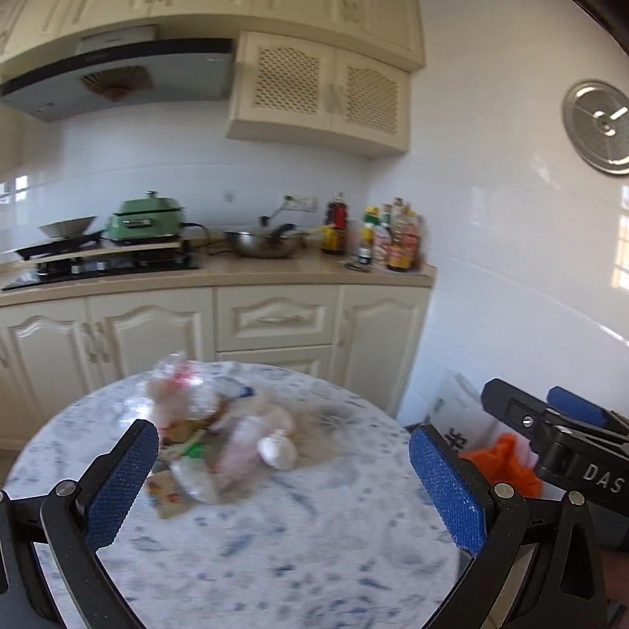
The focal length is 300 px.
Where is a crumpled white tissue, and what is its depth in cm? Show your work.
Pixel: (279, 448)
Endpoints: (263, 461), (294, 443)
Size in pixels = sqrt((294 - 263)^2 + (461 - 443)^2) = 36 px
True size: about 4.2 cm
Depth = focal length * true size / size in pixels = 300 * 4.2 / 36 = 35.0 cm
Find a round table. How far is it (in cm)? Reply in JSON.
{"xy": [330, 547], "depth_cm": 23.8}
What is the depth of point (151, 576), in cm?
18.8
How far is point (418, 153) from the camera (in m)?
1.008
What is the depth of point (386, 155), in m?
1.209
